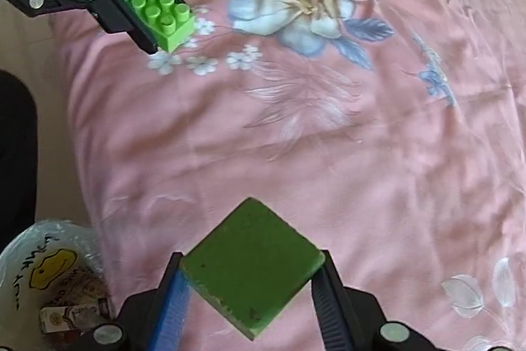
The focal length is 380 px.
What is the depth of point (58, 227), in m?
0.495
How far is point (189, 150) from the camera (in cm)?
32.1
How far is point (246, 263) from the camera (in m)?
0.100
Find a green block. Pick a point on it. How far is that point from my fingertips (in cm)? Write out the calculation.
Where the fingertips would meet: at (252, 276), depth ≈ 12.9 cm
Green block: at (255, 262), depth ≈ 10.1 cm
Forward = object depth - fingertip depth = 10.1 - 12.9 = -2.8 cm
Right of the fingertips ≈ 0.0 cm
Down from the fingertips ≈ -1.2 cm
Distance = √(forward² + right² + down²) = √((-2.8)² + 0.0² + (-1.2)²) = 3.0 cm
